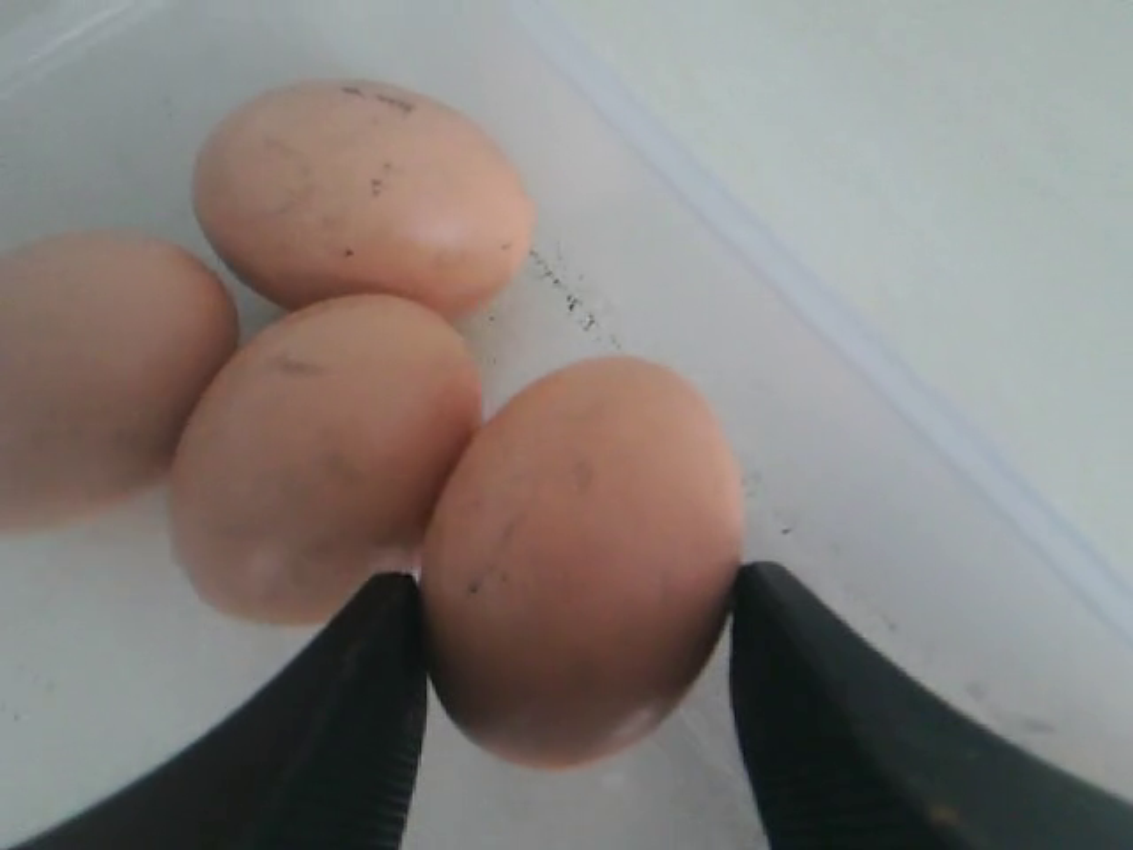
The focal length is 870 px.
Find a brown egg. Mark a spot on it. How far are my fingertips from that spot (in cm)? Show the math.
Where the fingertips would meet: at (575, 636), depth ≈ 12.0 cm
Brown egg: at (579, 556), depth ≈ 10.1 cm
Forward = object depth - fingertip depth = 10.1 - 12.0 = -1.9 cm
Right of the fingertips ≈ 0.0 cm
Down from the fingertips ≈ -1.4 cm
Distance = sqrt(forward^2 + right^2 + down^2) = sqrt((-1.9)^2 + 0.0^2 + (-1.4)^2) = 2.4 cm
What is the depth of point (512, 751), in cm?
10.8
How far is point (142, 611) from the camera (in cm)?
16.1
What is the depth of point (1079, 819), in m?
0.062
